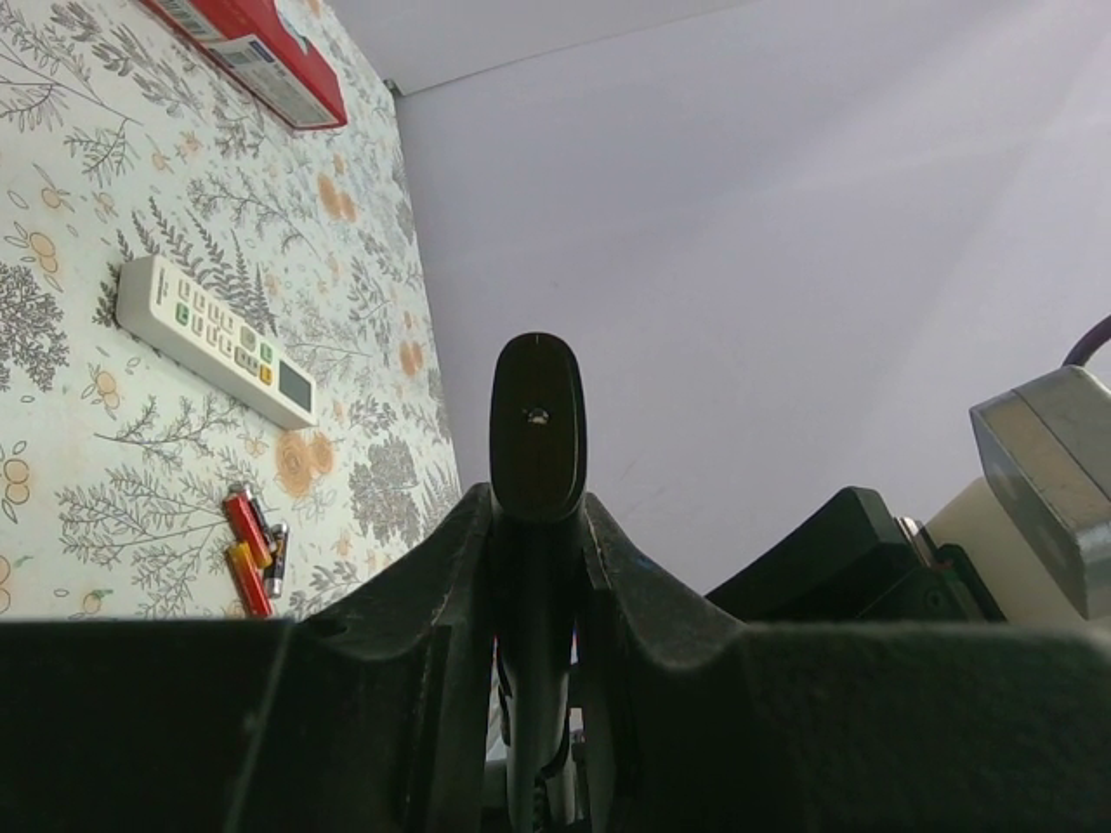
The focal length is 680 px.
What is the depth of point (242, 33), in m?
0.405
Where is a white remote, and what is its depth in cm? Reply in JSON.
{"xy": [164, 304], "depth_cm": 31.1}
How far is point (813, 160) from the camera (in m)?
0.811
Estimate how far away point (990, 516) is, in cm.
17.9
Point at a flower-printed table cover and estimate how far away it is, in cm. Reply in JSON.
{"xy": [136, 155], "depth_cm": 34.2}
